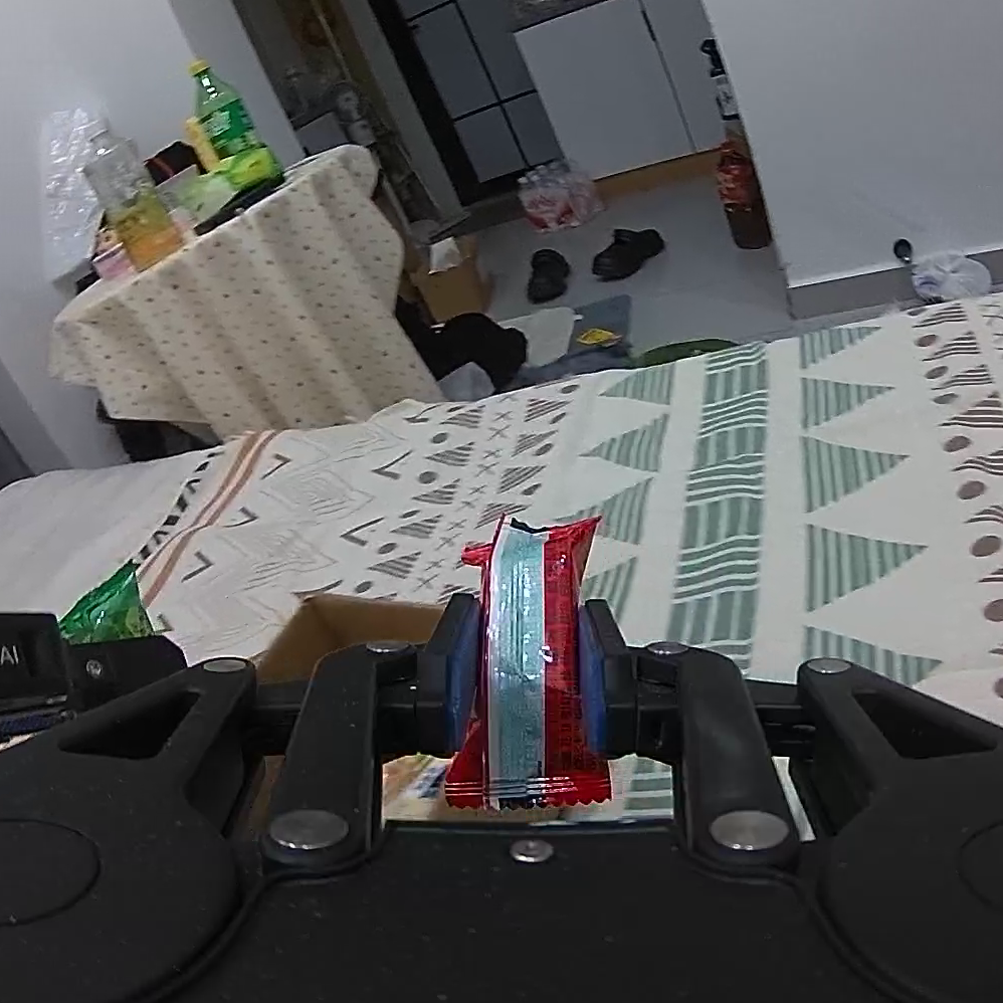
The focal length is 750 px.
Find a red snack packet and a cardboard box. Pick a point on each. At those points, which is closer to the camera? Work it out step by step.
Red snack packet: at (523, 753), depth ≈ 11.8 cm
Cardboard box: at (456, 289), depth ≈ 219.6 cm
Comparison: 11.8 < 219.6
Closer to the camera: red snack packet
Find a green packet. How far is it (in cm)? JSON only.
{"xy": [110, 612], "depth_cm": 18.7}
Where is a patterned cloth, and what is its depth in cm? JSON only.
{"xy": [266, 326], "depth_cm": 98.6}
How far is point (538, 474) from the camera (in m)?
0.60
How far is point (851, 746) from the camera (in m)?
0.07
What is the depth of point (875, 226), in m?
1.39
